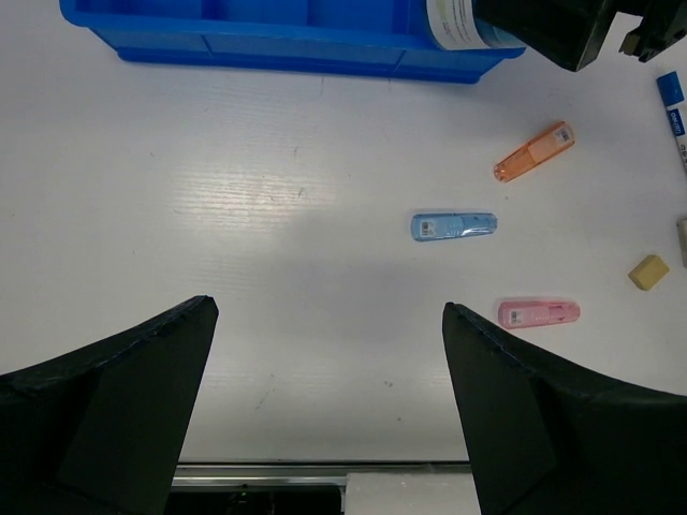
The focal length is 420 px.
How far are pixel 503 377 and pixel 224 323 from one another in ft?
1.16

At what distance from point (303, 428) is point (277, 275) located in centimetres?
15.9

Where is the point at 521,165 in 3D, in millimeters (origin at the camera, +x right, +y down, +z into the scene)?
(174, -94, 411)

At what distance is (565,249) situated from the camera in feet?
1.42

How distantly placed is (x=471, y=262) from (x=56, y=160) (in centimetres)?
40.5

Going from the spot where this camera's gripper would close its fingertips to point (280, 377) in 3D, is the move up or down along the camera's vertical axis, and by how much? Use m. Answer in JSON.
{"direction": "down", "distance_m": 0.099}

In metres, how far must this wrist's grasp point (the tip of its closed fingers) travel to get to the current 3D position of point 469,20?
0.21

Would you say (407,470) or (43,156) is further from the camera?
(407,470)

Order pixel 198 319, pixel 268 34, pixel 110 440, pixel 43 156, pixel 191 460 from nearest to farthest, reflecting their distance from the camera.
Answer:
pixel 110 440 → pixel 198 319 → pixel 268 34 → pixel 43 156 → pixel 191 460

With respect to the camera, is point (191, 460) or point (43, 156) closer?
point (43, 156)

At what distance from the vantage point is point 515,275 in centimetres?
43.1

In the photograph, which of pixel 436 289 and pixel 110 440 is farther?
pixel 436 289

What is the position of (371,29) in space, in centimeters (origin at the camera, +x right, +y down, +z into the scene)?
(2.6, -21.6, 39.0)

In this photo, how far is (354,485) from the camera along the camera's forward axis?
43.1 centimetres

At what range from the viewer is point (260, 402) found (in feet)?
1.38

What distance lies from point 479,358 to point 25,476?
0.314ft

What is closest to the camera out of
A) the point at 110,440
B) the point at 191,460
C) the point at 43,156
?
the point at 110,440

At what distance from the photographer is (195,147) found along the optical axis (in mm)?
391

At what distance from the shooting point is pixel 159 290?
15.77 inches

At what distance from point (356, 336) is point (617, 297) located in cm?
28.1

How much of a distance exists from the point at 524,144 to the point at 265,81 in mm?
259

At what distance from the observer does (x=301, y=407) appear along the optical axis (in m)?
0.42

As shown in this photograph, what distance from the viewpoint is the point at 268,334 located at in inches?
16.31

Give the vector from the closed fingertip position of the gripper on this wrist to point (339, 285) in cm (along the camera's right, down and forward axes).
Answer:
(0.2, 0.7, 26.6)

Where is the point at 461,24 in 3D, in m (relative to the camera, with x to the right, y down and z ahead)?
(0.074, -0.150, 0.263)

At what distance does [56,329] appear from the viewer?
1.298 ft

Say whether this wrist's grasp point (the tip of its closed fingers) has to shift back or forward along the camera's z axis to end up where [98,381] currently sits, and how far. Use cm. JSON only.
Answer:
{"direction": "back", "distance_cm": 6.9}
